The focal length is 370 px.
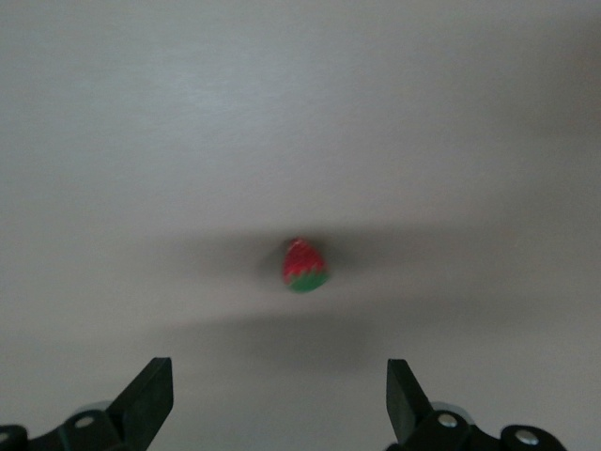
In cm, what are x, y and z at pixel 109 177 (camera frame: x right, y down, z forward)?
(-12.5, -3.4, 23.3)

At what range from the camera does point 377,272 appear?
265mm

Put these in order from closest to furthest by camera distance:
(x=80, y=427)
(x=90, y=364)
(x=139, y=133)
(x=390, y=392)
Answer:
(x=80, y=427)
(x=390, y=392)
(x=139, y=133)
(x=90, y=364)

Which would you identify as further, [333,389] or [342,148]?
[333,389]

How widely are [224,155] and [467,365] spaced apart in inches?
9.62

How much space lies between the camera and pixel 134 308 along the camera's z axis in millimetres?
250

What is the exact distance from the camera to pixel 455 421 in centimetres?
10.2

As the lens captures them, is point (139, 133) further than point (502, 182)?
No

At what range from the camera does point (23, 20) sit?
0.21m

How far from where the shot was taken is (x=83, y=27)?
8.50 inches

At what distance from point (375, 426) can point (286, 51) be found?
0.28 metres

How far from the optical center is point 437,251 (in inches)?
10.53

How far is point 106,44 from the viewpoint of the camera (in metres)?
0.22

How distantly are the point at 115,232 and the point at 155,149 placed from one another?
61 mm

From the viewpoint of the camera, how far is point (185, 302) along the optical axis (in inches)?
9.96

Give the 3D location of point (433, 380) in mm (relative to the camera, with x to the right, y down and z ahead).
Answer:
(103, 119, 286)

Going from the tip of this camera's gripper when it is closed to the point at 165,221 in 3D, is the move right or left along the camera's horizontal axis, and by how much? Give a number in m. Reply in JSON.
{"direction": "left", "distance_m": 0.081}

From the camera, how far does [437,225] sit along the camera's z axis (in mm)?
264

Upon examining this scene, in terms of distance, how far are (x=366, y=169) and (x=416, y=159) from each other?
0.119ft

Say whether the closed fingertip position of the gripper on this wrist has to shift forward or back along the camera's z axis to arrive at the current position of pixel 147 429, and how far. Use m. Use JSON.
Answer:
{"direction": "back", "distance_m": 0.037}

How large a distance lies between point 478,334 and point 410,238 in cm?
9.9

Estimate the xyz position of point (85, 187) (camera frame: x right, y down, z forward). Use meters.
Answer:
(-0.140, -0.027, 0.233)

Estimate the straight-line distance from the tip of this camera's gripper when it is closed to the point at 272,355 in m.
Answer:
0.11

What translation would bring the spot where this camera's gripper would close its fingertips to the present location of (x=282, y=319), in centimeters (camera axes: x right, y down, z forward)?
(-0.5, 0.3, 9.9)

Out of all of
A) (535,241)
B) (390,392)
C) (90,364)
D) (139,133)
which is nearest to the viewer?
(390,392)

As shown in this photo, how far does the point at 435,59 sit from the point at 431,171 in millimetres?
74

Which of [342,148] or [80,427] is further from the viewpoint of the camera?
[342,148]
